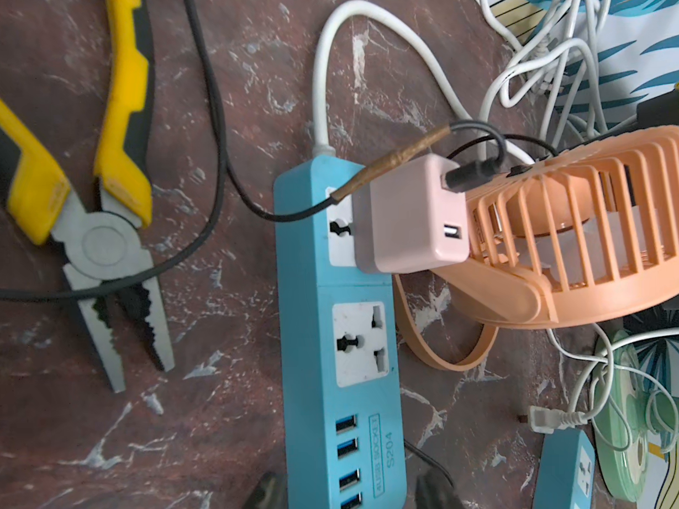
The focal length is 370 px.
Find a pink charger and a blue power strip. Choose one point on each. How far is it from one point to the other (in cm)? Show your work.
Pink charger: pixel (412, 219), depth ≈ 15.0 cm
Blue power strip: pixel (346, 463), depth ≈ 15.9 cm
Offset across the image ≈ 10.0 cm
Depth offset = 15.9 - 15.0 = 0.9 cm
Distance = √(offset across the image² + depth offset²) = √(10.0² + 0.9²) = 10.0 cm
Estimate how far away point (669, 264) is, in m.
0.161
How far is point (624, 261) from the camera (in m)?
0.167
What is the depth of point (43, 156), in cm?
11.0
